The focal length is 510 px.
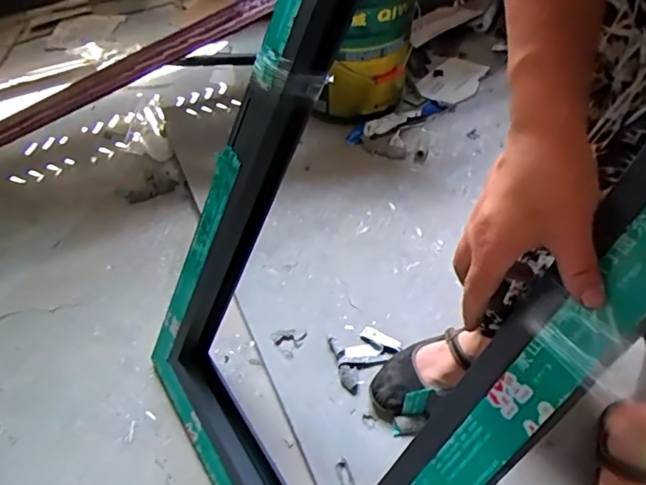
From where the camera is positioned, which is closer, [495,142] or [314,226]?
[314,226]

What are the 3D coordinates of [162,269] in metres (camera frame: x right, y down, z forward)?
(-0.327, 0.055, 1.024)

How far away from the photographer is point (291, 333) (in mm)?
895

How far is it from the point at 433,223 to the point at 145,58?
0.705 metres

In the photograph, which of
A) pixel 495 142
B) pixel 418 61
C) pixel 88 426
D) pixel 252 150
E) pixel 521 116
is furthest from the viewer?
pixel 418 61

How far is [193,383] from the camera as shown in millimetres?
781

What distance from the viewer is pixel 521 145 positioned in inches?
12.78

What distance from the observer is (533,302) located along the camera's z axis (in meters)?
0.391

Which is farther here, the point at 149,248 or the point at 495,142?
the point at 495,142

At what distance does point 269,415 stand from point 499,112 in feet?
3.157

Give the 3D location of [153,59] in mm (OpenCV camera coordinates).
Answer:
(-368, -396, 1092)

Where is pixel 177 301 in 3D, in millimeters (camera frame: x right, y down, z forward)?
(-224, 91, 779)

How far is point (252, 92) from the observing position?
0.619m

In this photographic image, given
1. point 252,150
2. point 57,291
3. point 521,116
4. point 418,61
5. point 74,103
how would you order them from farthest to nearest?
1. point 418,61
2. point 74,103
3. point 57,291
4. point 252,150
5. point 521,116

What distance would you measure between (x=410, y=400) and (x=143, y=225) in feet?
2.209

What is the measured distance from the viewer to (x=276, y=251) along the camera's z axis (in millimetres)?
1025

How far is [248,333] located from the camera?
35.86 inches

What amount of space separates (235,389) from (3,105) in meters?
1.240

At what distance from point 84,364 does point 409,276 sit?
0.609 meters

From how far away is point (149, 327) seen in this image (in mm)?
941

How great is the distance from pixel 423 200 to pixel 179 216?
53.1cm

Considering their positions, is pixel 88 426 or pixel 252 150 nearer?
pixel 252 150

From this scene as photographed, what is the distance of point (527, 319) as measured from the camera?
39.2 cm
